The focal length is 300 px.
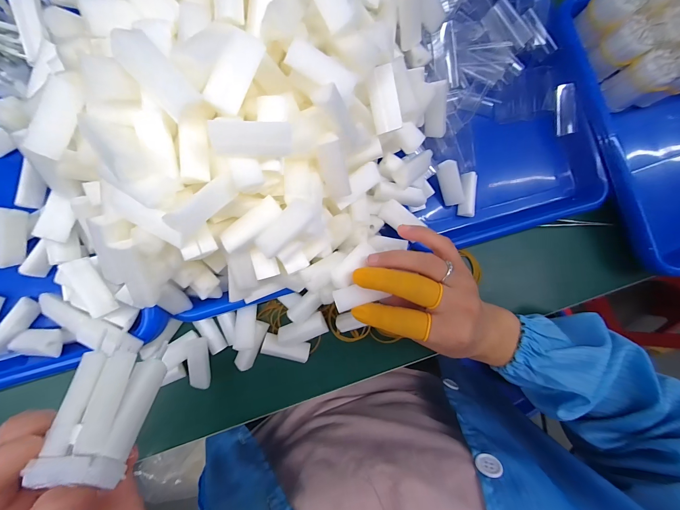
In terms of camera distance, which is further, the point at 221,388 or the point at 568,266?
the point at 568,266

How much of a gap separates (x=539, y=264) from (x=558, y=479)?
29.4 centimetres

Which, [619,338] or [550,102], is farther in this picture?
[550,102]

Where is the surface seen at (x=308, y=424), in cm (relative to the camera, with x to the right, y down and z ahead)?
(-3.9, 20.9, 36.5)

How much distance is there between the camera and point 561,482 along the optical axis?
0.267 metres

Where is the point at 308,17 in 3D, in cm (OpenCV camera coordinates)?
(-2.1, -15.9, 19.9)

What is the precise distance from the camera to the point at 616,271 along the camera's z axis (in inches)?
15.24

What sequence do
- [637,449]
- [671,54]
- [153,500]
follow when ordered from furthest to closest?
[153,500] → [671,54] → [637,449]

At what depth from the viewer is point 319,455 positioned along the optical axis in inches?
11.30

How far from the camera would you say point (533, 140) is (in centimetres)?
36.6

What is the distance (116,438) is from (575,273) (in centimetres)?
54.3

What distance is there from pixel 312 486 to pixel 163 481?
693mm

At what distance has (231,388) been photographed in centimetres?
29.1

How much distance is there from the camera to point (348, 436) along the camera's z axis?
0.309m

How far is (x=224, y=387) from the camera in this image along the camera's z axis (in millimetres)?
289

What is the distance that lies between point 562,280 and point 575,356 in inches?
9.79

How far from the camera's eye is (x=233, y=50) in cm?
16.9

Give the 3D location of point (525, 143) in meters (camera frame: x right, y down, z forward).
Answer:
(0.229, -0.138, 0.367)

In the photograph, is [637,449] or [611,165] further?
[611,165]

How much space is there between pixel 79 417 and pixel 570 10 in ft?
1.825

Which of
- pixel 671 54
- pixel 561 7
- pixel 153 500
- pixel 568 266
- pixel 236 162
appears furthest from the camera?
pixel 153 500

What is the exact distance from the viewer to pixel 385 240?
27.3cm

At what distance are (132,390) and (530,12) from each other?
50.3cm
